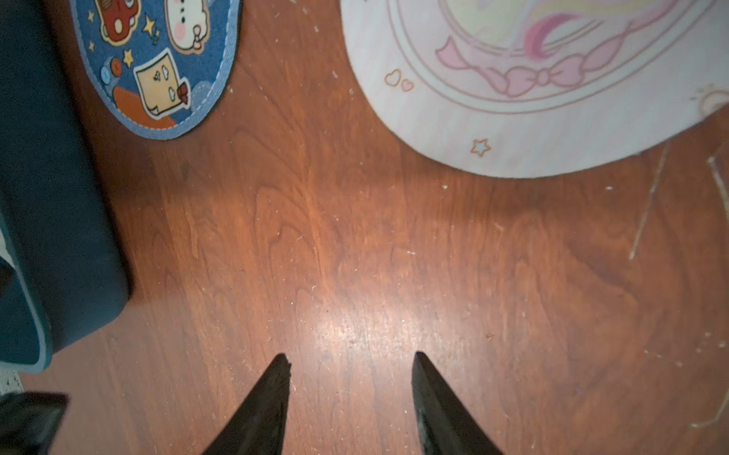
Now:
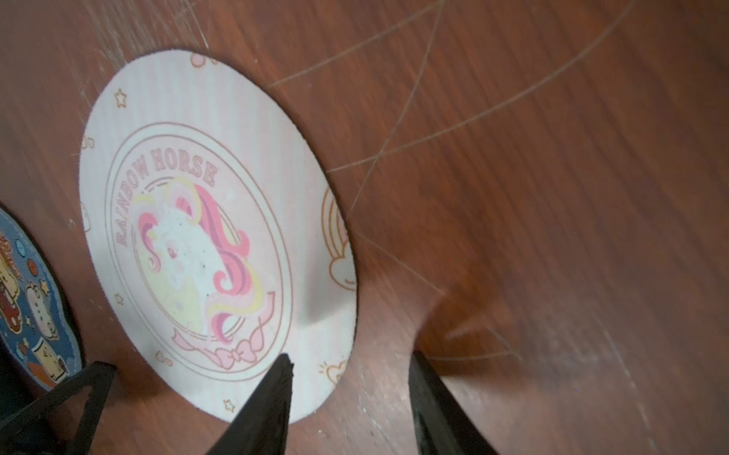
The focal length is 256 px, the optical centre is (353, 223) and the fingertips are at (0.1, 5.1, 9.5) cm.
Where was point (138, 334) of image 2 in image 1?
[371, 46]
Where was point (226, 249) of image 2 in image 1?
out of view
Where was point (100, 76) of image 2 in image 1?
out of view
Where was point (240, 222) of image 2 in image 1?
out of view
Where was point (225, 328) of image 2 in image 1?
[553, 36]
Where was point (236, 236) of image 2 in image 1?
out of view
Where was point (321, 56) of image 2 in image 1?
out of view
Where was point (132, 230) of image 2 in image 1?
out of view
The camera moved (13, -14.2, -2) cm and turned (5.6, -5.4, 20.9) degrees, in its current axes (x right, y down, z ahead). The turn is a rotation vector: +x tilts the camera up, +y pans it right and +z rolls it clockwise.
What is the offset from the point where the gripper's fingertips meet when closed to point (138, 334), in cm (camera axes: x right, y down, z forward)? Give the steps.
Same point in image 1: (371, 46)
Lens distortion: small
With the camera's turn undone = (371, 46) rotated by (-5.6, 5.4, -20.9) degrees = (337, 81)
Disparity in y = 81 - 334 = -253 px
Pixels from centre = 81 - 223 = -142 px
Depth = (focal length * move down - pixels from centre * move ahead) / disparity = (256 * (-14.2) - (-142) * (-2)) / (-253) = (-3635.2 - 284) / (-253) = -3919.2 / (-253) = 15.5 cm
Right of the camera ≈ -13.0 cm
Down from the camera ≈ 6.3 cm
Offset = (right, down, depth) - fingertips = (-13.0, 6.3, 15.5) - (0.1, 5.1, 9.5) = (-13.1, 1.2, 6.0) cm
Between the fingers? no
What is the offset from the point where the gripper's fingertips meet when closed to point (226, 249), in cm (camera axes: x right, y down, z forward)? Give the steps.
Same point in image 1: out of view, so can't triangulate
Depth by eye ≈ 11.7 cm
Right of the camera = (x - centre x) * depth / focal length = (226 - 353) * 11.7 / 256 = -5.8 cm
Down from the camera = (y - centre y) * depth / focal length = (249 - 223) * 11.7 / 256 = 1.2 cm
Offset = (right, down, depth) - fingertips = (-5.8, 1.2, 11.7) - (0.1, 5.1, 9.5) = (-5.9, -3.9, 2.2) cm
Between the fingers? no
